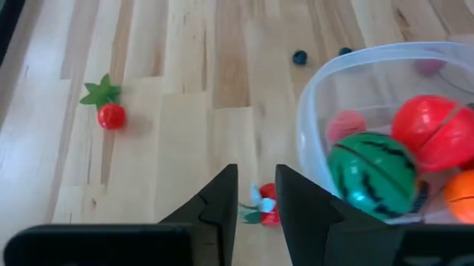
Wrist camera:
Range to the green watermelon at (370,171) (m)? Roughly 0.147m.
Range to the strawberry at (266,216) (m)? Roughly 0.183m.
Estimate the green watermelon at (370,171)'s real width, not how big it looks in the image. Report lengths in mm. Looks like 49mm.
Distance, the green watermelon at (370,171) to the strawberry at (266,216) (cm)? Roughly 8.0cm in a straight line.
